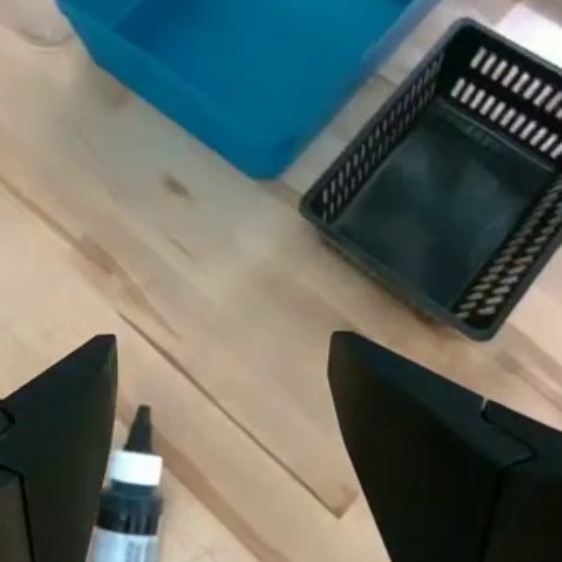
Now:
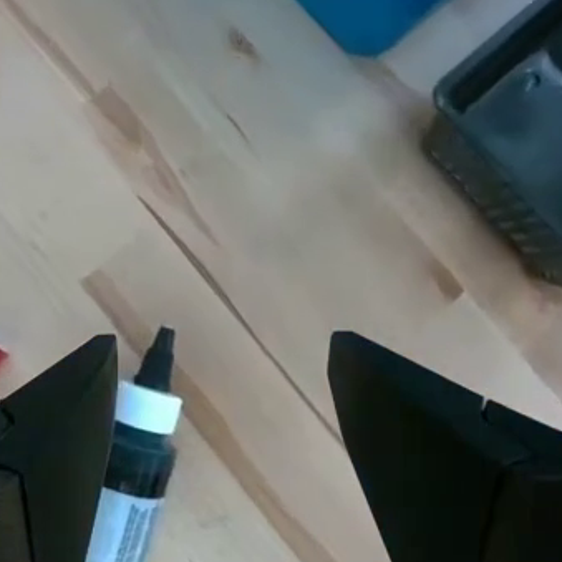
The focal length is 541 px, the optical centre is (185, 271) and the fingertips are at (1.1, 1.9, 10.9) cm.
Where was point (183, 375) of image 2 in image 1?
[162, 440]
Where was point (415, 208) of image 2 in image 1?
[324, 284]
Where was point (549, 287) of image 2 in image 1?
[442, 328]
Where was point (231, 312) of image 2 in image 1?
[196, 388]
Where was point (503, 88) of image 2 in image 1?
[374, 186]
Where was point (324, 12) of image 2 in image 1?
[230, 154]
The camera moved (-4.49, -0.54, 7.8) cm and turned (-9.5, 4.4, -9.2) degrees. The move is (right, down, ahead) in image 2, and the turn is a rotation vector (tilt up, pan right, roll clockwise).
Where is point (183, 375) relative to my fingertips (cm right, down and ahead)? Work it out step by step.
Same point in image 1: (162, 440)
Lens distortion: small
Corrected for the turn = (162, 440) rotated by (9.5, -4.4, 9.2) degrees = (103, 338)
Parallax in x = 103 − 183 = -80 px
Pixels from centre = 103 − 185 = -82 px
Depth = (focal length × move right − pixels from centre × move ahead) ÷ parallax = (541 × (-4.49) − (-82) × 7.8) ÷ (-80) = (-2429.09 − (-639.6)) ÷ (-80) = -1789.49 ÷ (-80) = 22.4 cm
Right of the camera = (x − centre x) × depth ÷ focal length = (183 − 185) × 22.4 ÷ 541 = -0.1 cm
Down from the camera = (y − centre y) × depth ÷ focal length = (375 − 271) × 22.4 ÷ 541 = 4.3 cm
Offset = (right, down, depth) − fingertips = (-0.1, 4.3, 22.4) − (1.1, 1.9, 10.9) = (-1.2, 2.4, 11.5) cm
Is that point where the fingertips would close? no
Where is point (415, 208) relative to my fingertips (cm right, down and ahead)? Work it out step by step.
Same point in image 1: (324, 284)
Lens distortion: small
Corrected for the turn = (324, 284) rotated by (9.5, -4.4, 9.2) degrees = (285, 213)
Parallax in x = 285 − 415 = -130 px
Pixels from centre = 285 − 185 = 100 px
Depth = (focal length × move right − pixels from centre × move ahead) ÷ parallax = (541 × (-4.49) − 100 × 7.8) ÷ (-130) = (-2429.09 − 780) ÷ (-130) = -3209.09 ÷ (-130) = 24.7 cm
Right of the camera = (x − centre x) × depth ÷ focal length = (415 − 185) × 24.7 ÷ 541 = 10.5 cm
Down from the camera = (y − centre y) × depth ÷ focal length = (208 − 271) × 24.7 ÷ 541 = -2.9 cm
Offset = (right, down, depth) − fingertips = (10.5, -2.9, 24.7) − (1.1, 1.9, 10.9) = (9.4, -4.8, 13.8) cm
Is that point where the fingertips would close? no
